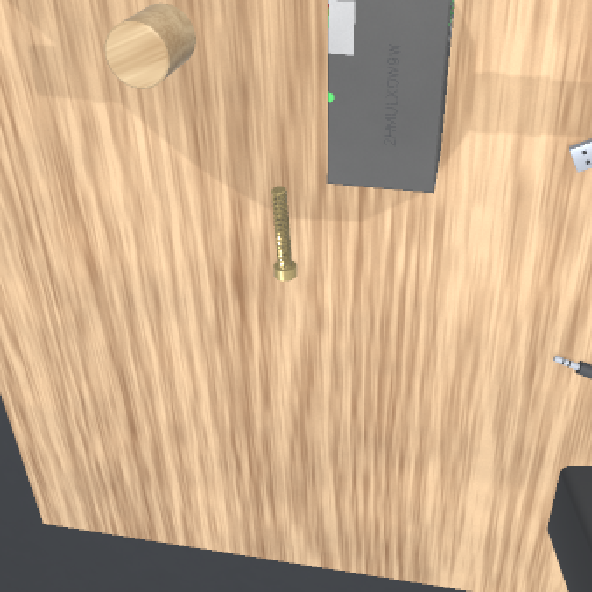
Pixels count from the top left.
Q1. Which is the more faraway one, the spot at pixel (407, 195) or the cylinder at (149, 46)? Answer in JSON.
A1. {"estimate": "spot at pixel (407, 195)"}

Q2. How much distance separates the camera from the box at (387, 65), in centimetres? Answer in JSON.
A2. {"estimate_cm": 27.9}

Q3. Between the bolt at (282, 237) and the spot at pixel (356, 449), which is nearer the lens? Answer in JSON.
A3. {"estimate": "bolt at (282, 237)"}

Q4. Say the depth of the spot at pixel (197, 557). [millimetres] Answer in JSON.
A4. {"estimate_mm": 2181}

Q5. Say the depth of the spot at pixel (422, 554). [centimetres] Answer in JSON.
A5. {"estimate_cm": 51.3}

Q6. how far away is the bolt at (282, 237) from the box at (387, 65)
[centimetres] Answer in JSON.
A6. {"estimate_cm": 12.6}

